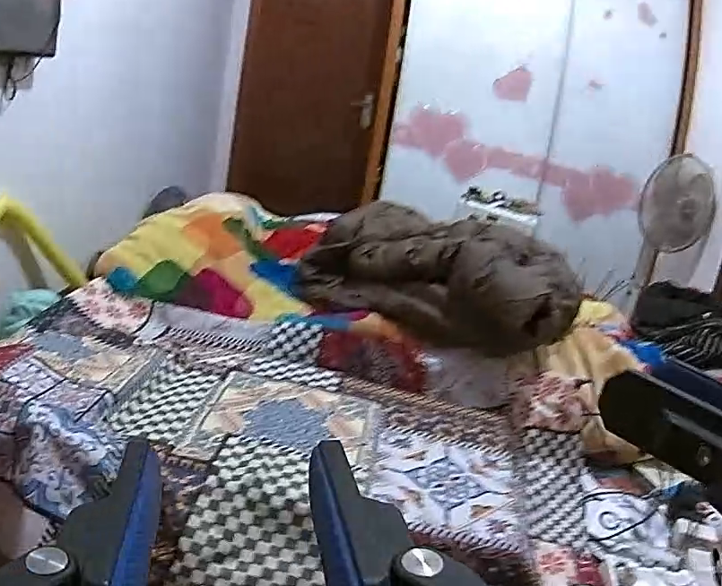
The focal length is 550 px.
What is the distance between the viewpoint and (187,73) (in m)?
2.60

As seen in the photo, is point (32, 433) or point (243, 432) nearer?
point (32, 433)

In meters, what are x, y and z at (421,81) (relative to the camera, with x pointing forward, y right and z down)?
(2.502, 0.321, -1.004)

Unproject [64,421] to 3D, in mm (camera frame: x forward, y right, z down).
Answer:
(582, -353, 156)

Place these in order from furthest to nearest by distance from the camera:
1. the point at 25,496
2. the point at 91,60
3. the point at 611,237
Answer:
the point at 611,237
the point at 91,60
the point at 25,496

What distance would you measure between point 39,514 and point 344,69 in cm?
304.0

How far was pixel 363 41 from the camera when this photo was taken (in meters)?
3.03

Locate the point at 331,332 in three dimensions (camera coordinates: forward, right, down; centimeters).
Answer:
(102.5, -5.5, 7.4)

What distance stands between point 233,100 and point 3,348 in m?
2.85

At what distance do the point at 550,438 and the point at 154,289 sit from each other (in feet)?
2.73

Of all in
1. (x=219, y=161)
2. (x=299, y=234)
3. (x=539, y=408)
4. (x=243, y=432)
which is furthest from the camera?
(x=219, y=161)

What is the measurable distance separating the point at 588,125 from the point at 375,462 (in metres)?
2.36

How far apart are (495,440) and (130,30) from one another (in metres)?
2.04

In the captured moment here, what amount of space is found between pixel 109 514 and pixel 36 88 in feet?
5.95

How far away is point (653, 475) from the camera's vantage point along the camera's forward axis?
39.28 inches

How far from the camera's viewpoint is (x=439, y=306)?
101.1 centimetres

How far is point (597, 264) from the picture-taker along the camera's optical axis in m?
2.69

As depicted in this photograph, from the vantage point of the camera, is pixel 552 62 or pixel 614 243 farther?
pixel 614 243

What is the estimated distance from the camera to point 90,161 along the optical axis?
1.90 meters

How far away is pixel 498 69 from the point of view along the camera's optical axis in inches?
96.56

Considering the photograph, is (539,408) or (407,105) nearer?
(539,408)

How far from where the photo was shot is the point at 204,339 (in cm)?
104.8

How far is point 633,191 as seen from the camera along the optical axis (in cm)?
256.9
